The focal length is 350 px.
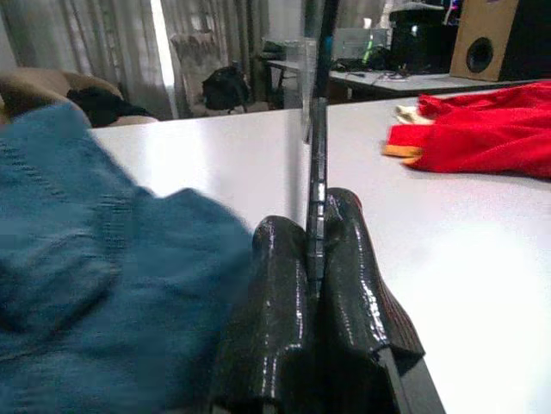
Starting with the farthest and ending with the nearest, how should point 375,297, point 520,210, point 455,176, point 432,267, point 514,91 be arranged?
point 514,91 > point 455,176 > point 520,210 > point 432,267 > point 375,297

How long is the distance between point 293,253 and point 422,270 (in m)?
0.199

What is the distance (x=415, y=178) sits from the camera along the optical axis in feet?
1.294

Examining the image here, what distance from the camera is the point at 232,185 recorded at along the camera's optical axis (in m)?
0.387

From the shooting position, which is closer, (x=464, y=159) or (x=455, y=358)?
(x=455, y=358)

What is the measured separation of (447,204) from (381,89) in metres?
0.805

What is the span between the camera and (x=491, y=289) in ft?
0.741

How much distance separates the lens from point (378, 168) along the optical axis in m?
0.425

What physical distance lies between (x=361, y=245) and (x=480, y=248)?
238 mm

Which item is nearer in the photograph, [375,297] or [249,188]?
[375,297]

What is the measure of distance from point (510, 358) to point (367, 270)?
16.0cm

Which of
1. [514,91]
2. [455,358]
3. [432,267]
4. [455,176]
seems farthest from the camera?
[514,91]

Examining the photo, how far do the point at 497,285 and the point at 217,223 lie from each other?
18.5cm

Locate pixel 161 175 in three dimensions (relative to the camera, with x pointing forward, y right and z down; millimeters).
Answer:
(419, -138, -36)

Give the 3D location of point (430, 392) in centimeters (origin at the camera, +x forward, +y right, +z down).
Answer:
(6.1, 2.6, 3.2)

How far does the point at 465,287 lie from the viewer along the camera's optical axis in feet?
0.746

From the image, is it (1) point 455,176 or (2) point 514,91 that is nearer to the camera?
(1) point 455,176

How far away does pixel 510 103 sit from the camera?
1.975 feet

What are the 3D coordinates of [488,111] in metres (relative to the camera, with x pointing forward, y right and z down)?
(0.472, 0.283, -0.126)

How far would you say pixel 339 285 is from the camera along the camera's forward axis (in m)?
0.065

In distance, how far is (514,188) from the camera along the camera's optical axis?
36.7 centimetres

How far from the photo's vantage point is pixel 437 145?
408 mm

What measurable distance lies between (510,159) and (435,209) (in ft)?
0.462
